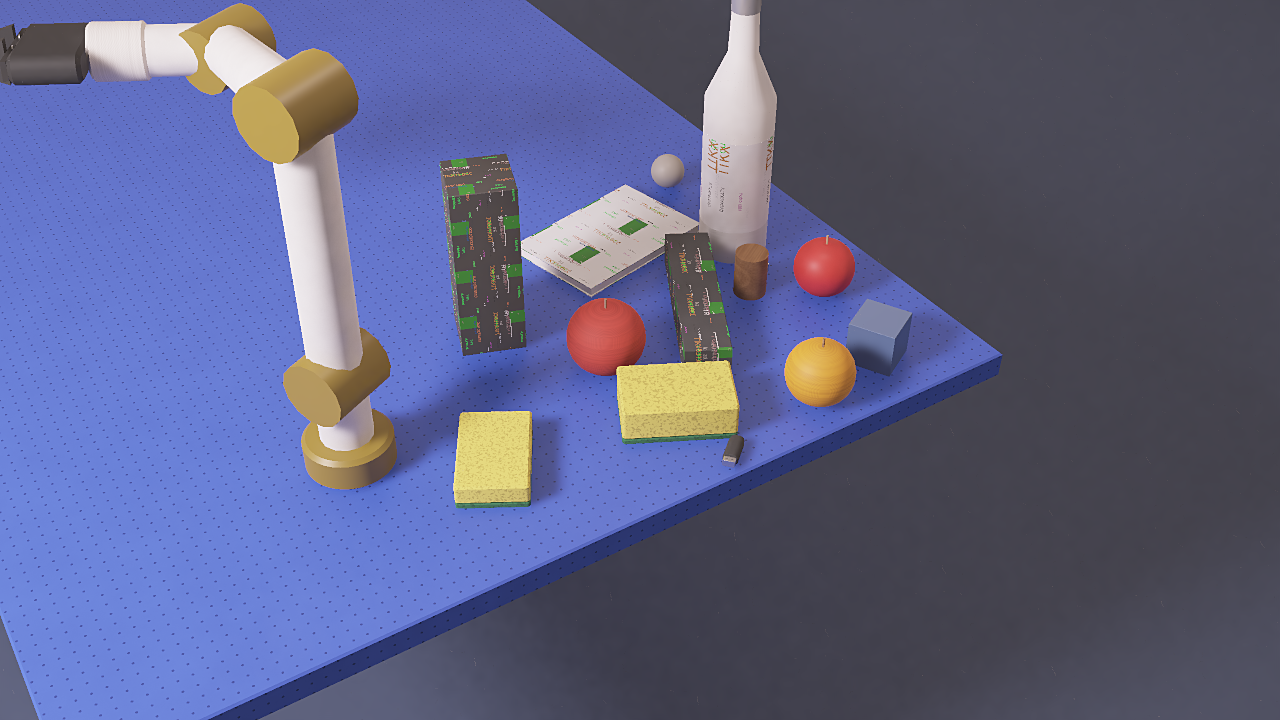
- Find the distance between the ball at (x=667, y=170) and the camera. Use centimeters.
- 163cm
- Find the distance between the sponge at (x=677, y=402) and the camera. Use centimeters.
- 129cm
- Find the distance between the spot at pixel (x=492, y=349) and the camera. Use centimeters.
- 141cm
